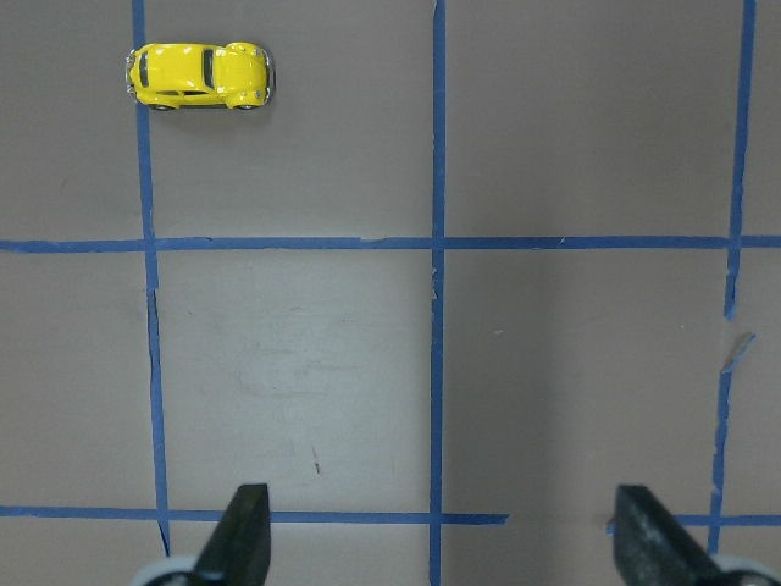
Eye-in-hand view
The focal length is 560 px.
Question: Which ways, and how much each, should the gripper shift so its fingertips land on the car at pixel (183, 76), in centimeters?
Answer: left by 17.2 cm / up by 19.4 cm / forward by 28.8 cm

